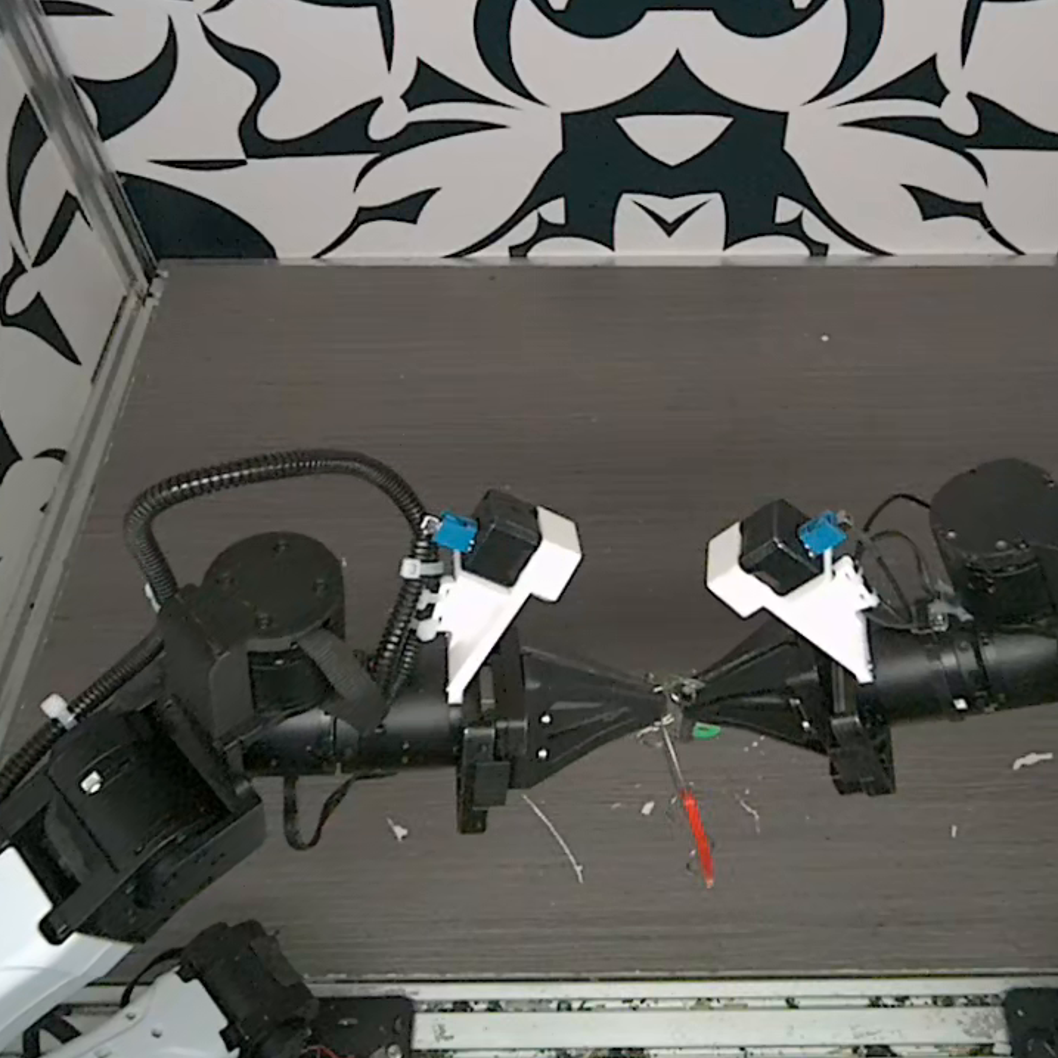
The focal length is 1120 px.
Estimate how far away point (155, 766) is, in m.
0.472
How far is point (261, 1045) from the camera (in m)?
0.644
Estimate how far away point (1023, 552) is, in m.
0.460
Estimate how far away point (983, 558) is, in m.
0.465
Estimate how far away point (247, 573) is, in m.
0.464
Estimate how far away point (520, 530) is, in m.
0.489
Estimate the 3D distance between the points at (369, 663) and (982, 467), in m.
0.293
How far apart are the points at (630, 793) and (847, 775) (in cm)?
37.5
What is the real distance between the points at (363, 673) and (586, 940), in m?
0.464
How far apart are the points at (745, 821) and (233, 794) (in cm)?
49.1
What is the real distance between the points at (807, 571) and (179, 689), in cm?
27.3
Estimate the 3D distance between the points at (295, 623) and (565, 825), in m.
0.480
